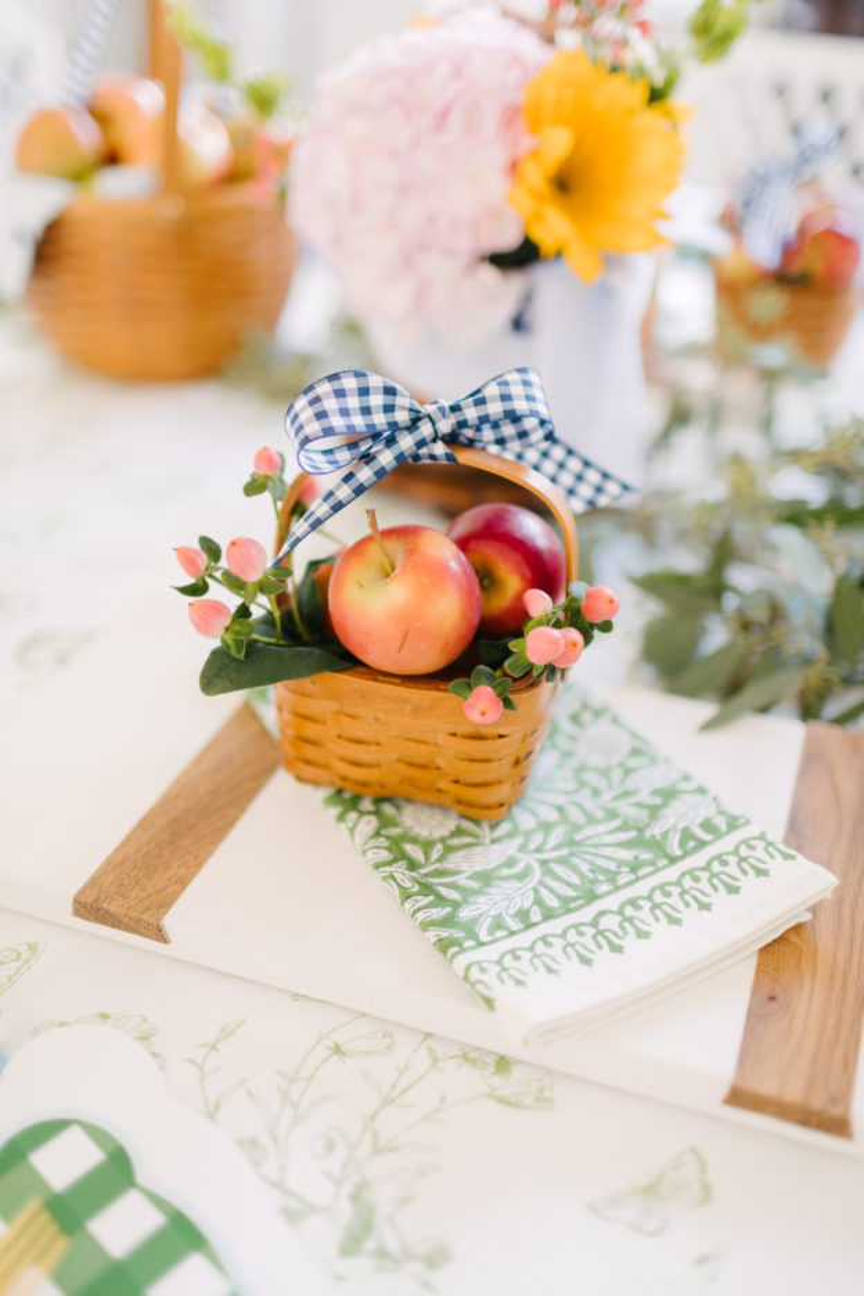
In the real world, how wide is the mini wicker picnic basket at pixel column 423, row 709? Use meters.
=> 0.156
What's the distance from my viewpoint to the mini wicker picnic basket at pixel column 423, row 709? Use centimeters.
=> 61.8
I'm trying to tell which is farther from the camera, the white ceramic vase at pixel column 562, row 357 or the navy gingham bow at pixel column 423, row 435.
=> white ceramic vase
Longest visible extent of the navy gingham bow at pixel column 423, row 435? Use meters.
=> 0.151
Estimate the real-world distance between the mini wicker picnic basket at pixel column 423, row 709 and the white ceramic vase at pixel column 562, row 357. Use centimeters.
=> 33.6
